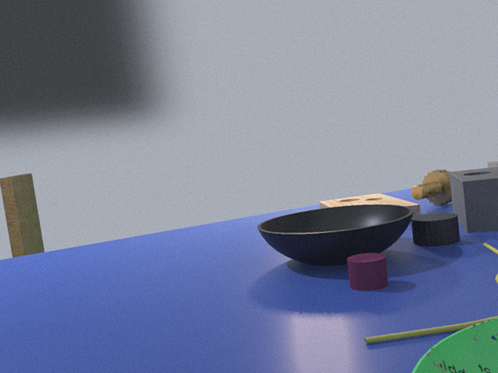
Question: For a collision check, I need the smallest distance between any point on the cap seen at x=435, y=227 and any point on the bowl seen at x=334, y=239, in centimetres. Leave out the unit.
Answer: 1.0

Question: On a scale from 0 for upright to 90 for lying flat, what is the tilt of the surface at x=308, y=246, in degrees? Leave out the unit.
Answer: 33

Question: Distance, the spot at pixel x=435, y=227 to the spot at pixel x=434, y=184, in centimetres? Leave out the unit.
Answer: 23.6

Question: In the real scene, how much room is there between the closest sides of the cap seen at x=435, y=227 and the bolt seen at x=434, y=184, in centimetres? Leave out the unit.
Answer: 16.8

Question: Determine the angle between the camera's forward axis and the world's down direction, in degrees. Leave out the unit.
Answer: 85

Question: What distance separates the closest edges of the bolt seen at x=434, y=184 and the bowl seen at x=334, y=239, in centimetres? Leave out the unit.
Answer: 17.2

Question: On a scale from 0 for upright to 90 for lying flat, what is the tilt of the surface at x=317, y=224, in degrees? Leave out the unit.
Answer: 36

